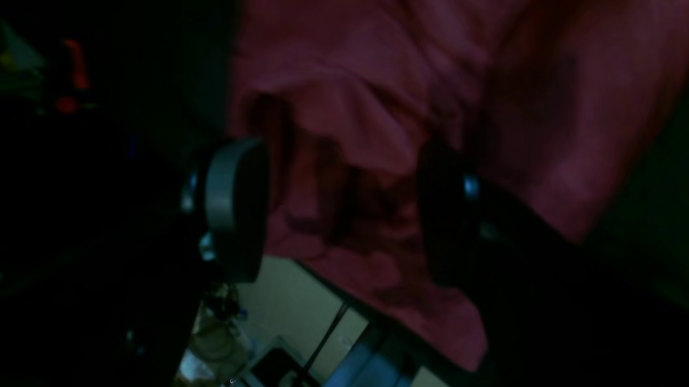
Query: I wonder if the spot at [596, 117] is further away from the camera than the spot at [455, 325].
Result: no
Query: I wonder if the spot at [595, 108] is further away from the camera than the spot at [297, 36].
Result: no
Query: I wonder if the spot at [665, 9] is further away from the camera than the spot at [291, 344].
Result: no
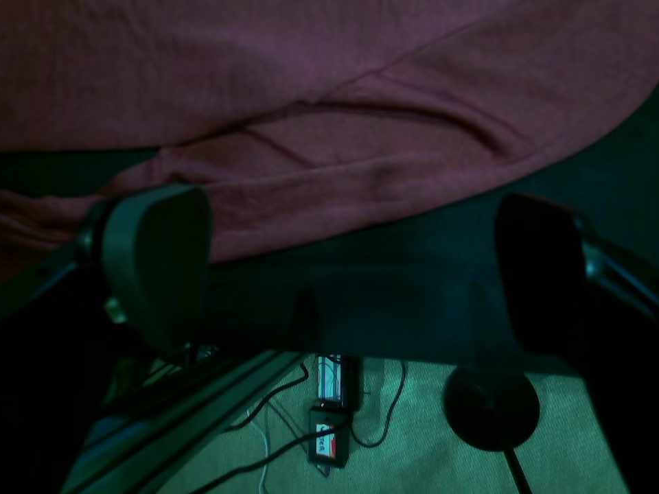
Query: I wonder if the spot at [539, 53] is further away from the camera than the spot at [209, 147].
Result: no
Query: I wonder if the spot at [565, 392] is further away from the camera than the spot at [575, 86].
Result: yes
